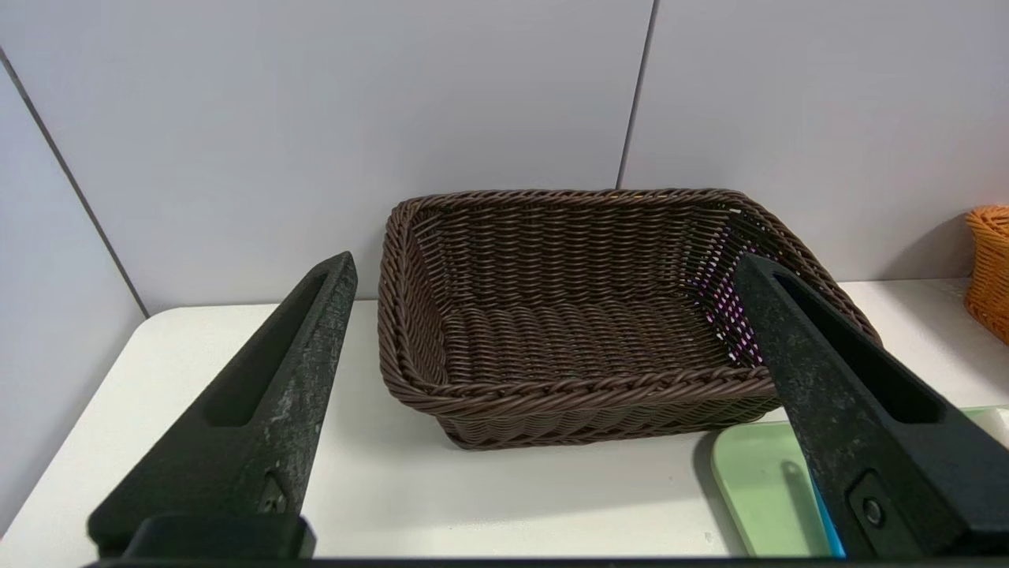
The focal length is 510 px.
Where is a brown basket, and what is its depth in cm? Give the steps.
Location: (565, 334)
Edges: (620, 192), (632, 437)
Size in the image = sqrt((632 - 620)^2 + (437 - 192)^2) = 245 px
Actual size ≈ 18.8 cm
Depth = focal length * actual size / size in the image = 510 * 18.8 / 245 = 39.1 cm
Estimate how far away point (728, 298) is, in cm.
42.6
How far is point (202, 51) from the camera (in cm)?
32.6
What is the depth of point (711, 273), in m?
0.445
